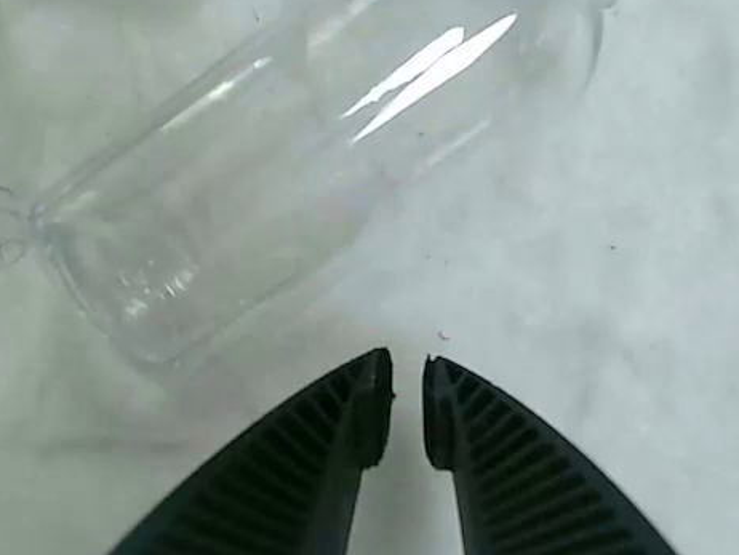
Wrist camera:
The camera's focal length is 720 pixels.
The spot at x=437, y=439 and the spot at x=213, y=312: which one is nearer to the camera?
The spot at x=437, y=439

